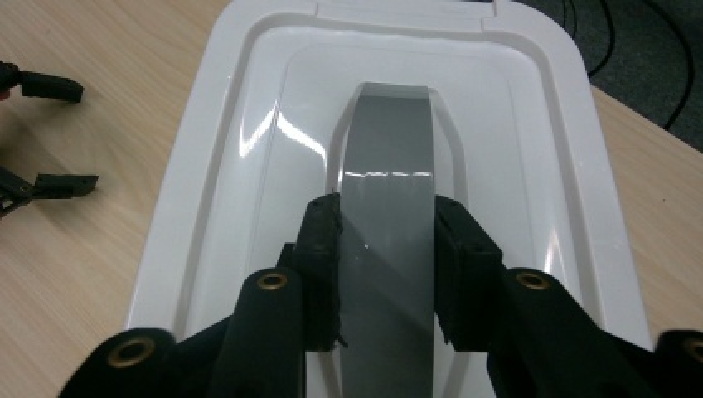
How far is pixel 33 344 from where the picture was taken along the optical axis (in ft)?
0.891

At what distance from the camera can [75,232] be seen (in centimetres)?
29.6

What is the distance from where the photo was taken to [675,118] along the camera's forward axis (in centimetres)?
107.1

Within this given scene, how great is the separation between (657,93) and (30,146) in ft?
4.851

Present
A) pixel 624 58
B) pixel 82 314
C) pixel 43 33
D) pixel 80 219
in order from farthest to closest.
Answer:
1. pixel 624 58
2. pixel 43 33
3. pixel 80 219
4. pixel 82 314

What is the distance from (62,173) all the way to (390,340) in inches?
13.74

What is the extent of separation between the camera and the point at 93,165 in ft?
1.028

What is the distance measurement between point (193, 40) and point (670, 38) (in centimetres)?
148.4

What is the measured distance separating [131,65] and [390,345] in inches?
14.81

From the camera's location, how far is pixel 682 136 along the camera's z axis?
1.054m

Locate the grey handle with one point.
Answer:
(385, 174)

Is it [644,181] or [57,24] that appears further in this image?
[57,24]

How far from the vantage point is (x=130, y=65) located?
34.3cm

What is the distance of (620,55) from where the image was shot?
1.133 m

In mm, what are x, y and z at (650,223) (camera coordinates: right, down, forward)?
(264, 20, 313)

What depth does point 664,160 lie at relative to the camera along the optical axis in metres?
0.332

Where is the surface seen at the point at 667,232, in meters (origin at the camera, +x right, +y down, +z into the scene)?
(0.276, 0.029, 0.311)

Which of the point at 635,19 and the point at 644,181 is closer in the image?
the point at 644,181
